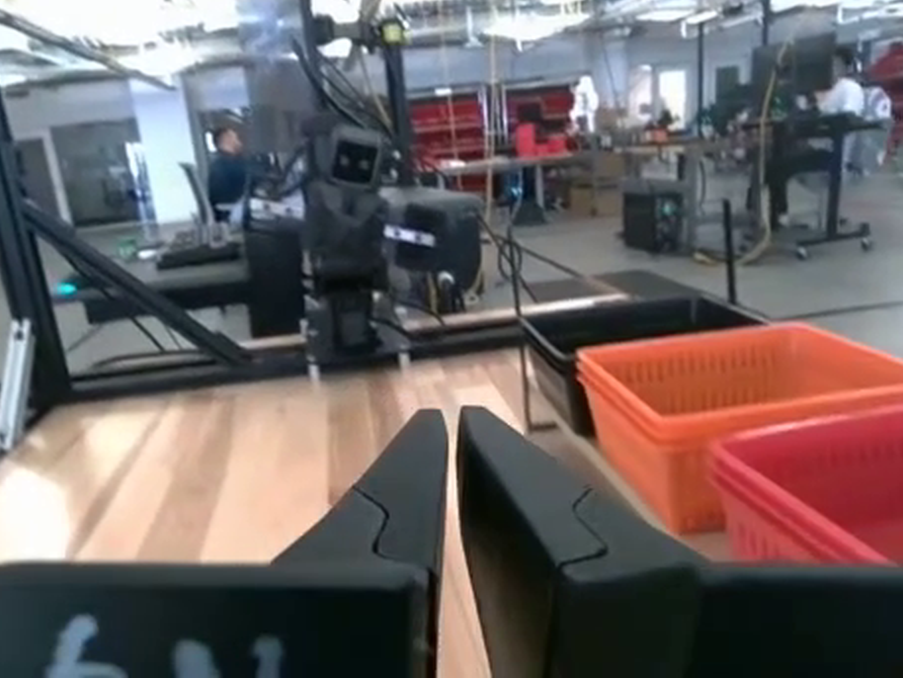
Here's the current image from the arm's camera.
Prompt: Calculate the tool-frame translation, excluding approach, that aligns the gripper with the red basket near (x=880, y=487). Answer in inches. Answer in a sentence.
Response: The in-plane displacement from the gripper axis to the red basket near (x=880, y=487) amounts to 9.1 inches to the right and 5.0 inches down.

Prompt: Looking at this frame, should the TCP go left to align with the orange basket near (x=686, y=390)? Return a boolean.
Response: False

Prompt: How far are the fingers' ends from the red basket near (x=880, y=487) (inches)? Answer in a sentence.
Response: The distance from the fingertips to the red basket near (x=880, y=487) is 12.4 inches.

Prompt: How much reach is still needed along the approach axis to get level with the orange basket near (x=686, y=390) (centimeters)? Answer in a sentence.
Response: Moving straight along its axis, the tool tip reaches the level of the orange basket near (x=686, y=390) after 29.4 centimeters.

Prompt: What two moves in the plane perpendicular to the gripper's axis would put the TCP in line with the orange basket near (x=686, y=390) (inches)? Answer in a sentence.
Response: The alignment correction needed for the orange basket near (x=686, y=390) in the end effector's frame is 7.5 inches to the right and 5.3 inches down.

